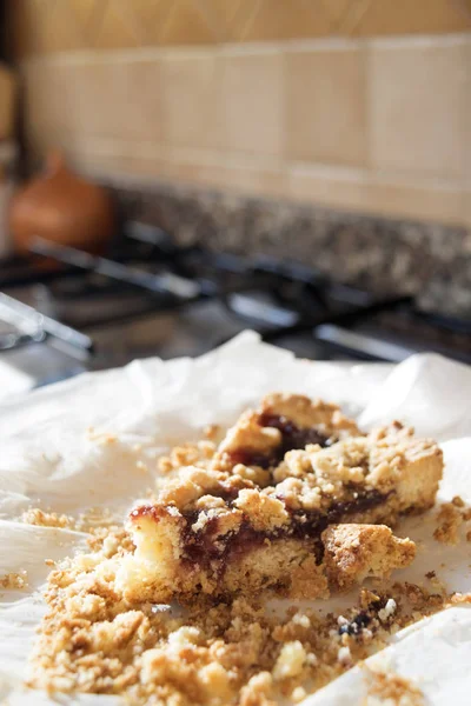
Give an estimate of the distance between the terracotta pot at (61, 210) and point (145, 81).
0.5 feet

Which one is less deep in the scene, the terracotta pot or point (343, 279)?
point (343, 279)

How much is the distance from point (80, 68) to point (343, 279)?
1.8 feet

Give me the depth of point (80, 68).
4.9 feet

Please identify which of point (355, 211) and point (145, 81) is nearest the camera.
point (355, 211)

